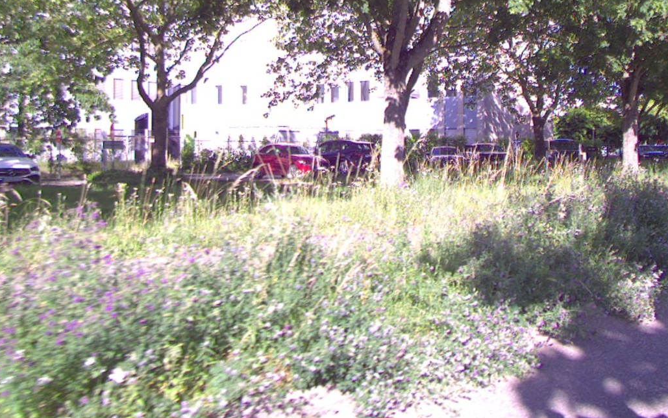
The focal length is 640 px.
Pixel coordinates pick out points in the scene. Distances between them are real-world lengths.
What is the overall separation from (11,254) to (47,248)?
0.40 metres

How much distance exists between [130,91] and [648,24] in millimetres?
49657

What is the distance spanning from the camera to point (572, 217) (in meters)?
6.35

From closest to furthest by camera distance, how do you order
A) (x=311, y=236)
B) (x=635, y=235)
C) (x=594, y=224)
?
(x=594, y=224) → (x=635, y=235) → (x=311, y=236)

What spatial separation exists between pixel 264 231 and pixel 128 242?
1832mm

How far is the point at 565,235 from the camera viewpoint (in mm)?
6315

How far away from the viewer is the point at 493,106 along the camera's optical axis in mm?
52004

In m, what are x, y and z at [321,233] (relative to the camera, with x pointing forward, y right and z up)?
(9.30, -0.18, -0.32)

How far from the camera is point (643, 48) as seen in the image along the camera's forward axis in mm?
18895

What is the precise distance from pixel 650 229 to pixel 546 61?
36.7 ft

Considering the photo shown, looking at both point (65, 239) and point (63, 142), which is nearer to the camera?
point (65, 239)

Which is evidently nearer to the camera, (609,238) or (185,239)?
(609,238)

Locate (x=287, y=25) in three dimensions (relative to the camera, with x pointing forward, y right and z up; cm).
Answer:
(2884, -213, 810)

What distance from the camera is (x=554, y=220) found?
20.7 ft

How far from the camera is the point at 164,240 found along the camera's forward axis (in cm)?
804

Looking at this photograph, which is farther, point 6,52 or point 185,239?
point 6,52

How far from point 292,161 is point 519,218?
21.0 m

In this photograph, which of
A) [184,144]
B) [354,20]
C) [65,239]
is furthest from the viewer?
[184,144]

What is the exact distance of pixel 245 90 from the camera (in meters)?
71.9

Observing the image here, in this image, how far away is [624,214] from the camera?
7.31m

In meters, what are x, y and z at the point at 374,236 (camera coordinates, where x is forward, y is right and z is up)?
(9.09, 0.57, -0.35)

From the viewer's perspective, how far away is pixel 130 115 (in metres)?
58.5

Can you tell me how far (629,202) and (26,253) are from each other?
6624mm
